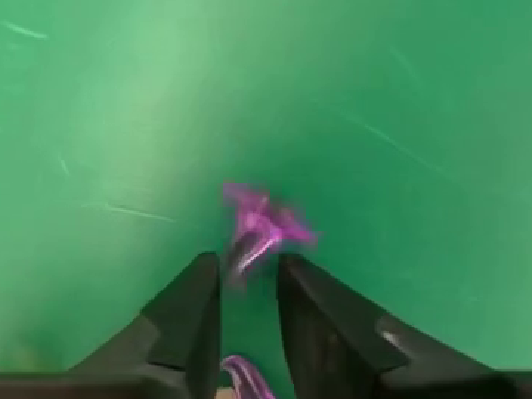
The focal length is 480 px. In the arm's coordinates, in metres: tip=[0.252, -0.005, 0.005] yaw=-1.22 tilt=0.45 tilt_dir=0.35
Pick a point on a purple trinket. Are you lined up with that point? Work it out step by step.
Purple trinket: at (262, 225)
Spot straight below the gripper: (248, 276)
Offset right in the image ≈ 0.002 m
Offset up in the image ≈ 0.012 m
Image right, in the arm's axes = (cos(yaw), sin(yaw)) = (cos(-1.22), sin(-1.22)) = (0.344, -0.939)
Image up, in the arm's axes = (-sin(yaw), cos(yaw)) = (0.939, 0.344)
Move = offset right × image right + offset up × image up = 0.002 × (0.344, -0.939) + 0.012 × (0.939, 0.344) = (0.012, 0.002) m
New position = tip + move = (0.252, -0.005) + (0.012, 0.002) = (0.264, -0.003) m
Length of the move = √(0.012² + 0.002²) = 0.012 m
Lined up (within 0.02 m)? 0.012 < 0.02, so yes
